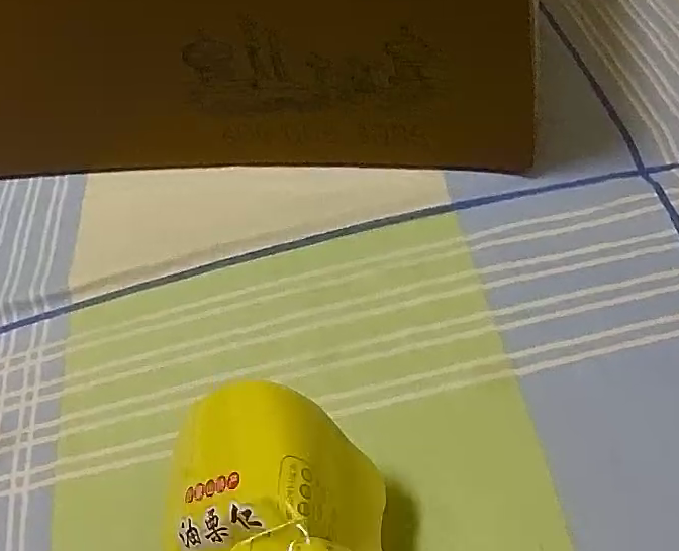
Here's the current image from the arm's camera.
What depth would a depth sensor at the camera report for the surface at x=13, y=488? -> Around 8.9 inches
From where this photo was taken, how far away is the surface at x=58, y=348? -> Around 10.4 inches
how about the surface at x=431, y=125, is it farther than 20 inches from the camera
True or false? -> False
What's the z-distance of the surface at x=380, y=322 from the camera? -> Around 9.6 inches
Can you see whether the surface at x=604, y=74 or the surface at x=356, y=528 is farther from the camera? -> The surface at x=604, y=74
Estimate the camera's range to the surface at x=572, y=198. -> Around 10.5 inches
